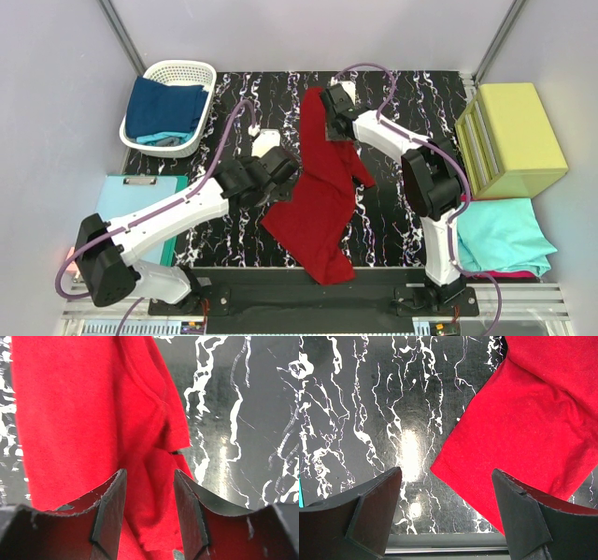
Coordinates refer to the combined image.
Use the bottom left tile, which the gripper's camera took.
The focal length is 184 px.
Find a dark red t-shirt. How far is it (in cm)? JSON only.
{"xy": [70, 429], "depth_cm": 16.5}
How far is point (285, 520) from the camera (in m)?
0.032
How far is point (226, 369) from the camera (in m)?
0.191
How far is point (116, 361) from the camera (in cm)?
17.4
